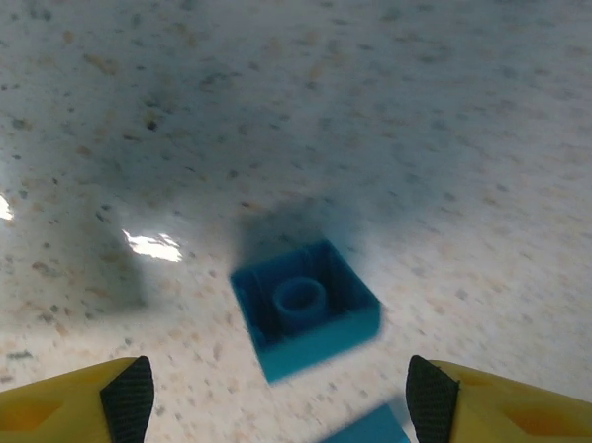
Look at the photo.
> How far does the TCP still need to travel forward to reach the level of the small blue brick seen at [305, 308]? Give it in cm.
about 1.4 centimetres
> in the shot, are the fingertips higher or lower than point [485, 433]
higher
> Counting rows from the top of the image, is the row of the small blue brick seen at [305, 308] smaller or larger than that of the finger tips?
smaller
